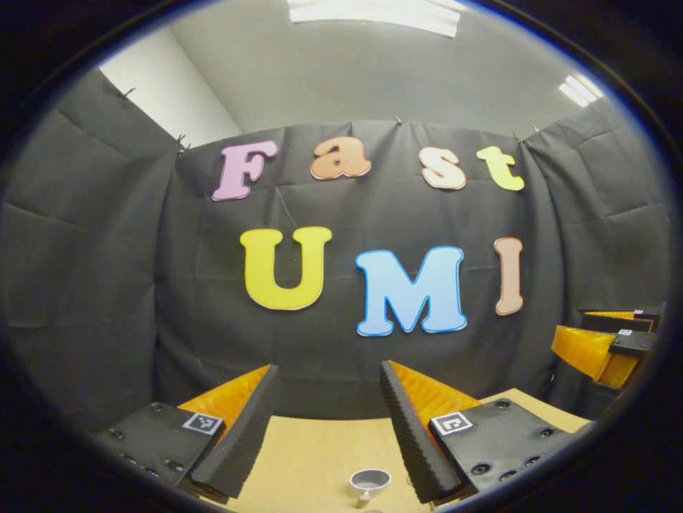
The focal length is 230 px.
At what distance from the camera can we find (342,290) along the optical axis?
0.824m

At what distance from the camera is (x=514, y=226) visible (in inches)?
32.34

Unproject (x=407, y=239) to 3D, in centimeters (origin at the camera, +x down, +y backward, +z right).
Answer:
(-7.8, -86.0, 26.0)

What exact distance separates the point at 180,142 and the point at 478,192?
267.6 cm

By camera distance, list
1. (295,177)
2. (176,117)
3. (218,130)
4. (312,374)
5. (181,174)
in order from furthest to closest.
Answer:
1. (218,130)
2. (176,117)
3. (181,174)
4. (295,177)
5. (312,374)

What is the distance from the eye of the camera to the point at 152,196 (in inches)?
41.24

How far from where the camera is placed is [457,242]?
2.724 ft

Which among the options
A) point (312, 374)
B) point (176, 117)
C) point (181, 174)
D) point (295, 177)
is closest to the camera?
point (312, 374)

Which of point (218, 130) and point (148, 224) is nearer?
point (148, 224)

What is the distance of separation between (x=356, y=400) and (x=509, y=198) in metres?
1.261

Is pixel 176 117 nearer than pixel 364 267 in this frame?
No

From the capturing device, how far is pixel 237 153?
127.9 centimetres

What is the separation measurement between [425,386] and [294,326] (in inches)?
29.28

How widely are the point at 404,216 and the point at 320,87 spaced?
2.909 m

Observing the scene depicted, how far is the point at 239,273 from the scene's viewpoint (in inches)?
34.75

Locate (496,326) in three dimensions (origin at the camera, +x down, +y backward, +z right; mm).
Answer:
(319, -721, 637)

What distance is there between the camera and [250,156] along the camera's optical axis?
126.2cm

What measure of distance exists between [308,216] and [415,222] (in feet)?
1.498

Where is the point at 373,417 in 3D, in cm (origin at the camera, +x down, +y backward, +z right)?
(72.5, -67.9, 14.3)

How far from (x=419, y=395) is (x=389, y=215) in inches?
34.36

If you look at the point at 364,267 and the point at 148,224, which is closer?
the point at 364,267

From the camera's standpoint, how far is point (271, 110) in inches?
108.55

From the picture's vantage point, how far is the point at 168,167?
1.286 metres
